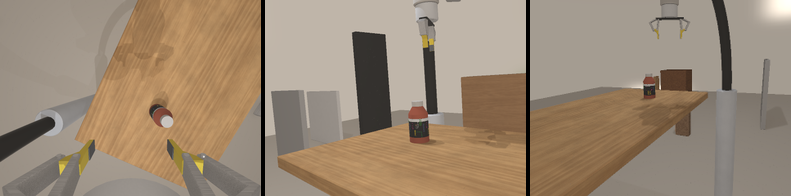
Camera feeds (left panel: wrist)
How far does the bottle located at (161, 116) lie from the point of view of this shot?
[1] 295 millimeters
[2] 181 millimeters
[1] 295 millimeters

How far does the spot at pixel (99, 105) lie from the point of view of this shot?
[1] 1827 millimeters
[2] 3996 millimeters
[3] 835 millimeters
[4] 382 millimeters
[4] 382 millimeters

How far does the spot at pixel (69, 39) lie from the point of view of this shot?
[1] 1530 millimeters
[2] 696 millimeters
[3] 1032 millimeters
[3] 1032 millimeters

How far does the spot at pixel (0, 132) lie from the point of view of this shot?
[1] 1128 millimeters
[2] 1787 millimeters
[1] 1128 millimeters

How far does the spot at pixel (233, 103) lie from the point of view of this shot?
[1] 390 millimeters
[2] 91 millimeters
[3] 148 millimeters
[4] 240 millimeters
[1] 390 millimeters

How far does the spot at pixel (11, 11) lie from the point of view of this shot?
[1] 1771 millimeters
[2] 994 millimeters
[2] 994 millimeters

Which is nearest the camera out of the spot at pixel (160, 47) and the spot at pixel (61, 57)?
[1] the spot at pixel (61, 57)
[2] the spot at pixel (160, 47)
[2] the spot at pixel (160, 47)

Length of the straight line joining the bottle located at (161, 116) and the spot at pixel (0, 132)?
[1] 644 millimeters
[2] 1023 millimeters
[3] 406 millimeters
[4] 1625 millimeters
[4] 1625 millimeters

